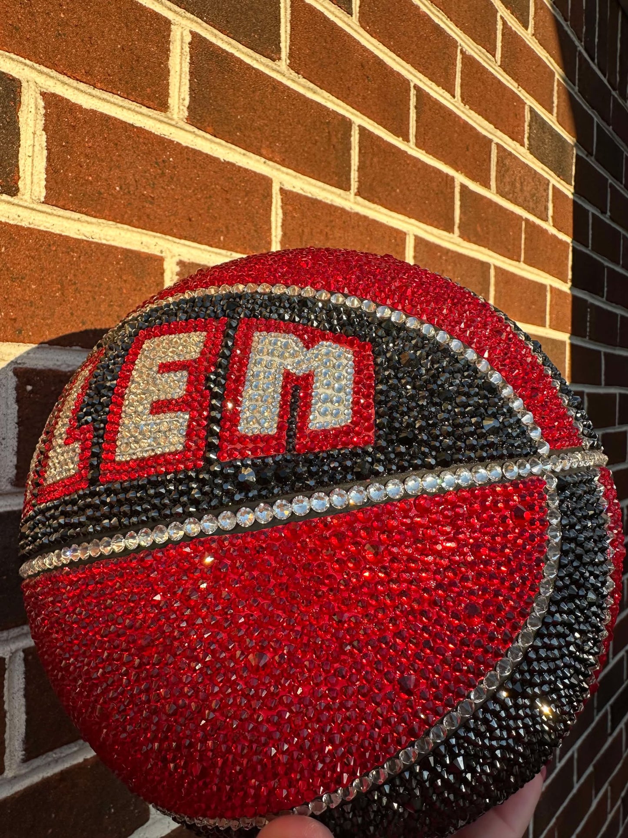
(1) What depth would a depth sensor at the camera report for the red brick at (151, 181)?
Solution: Somewhere near 66.9 centimeters.
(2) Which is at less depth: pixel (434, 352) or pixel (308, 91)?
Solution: Pixel (434, 352) is closer to the camera.
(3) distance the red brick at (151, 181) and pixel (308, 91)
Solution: They're about 19.4 centimeters apart.
